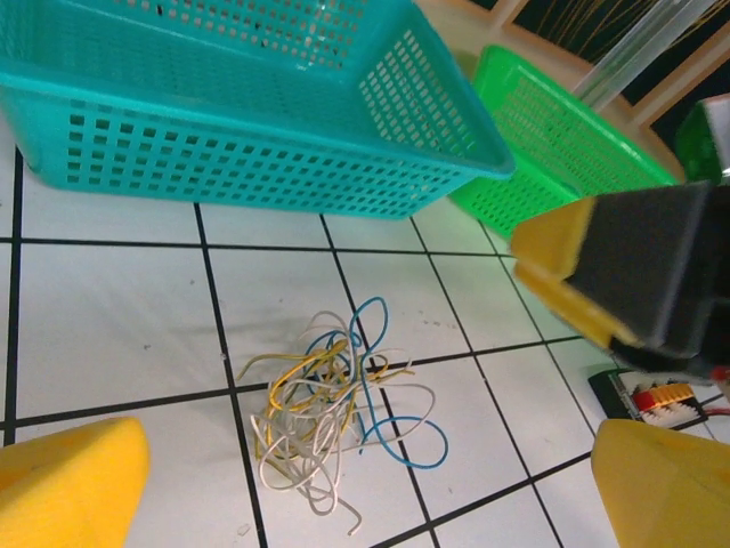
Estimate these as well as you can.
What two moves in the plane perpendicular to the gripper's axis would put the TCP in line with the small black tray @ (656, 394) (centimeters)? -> 27.4cm to the right, 21.4cm down
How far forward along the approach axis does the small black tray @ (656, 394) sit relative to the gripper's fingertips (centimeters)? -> 26.1cm
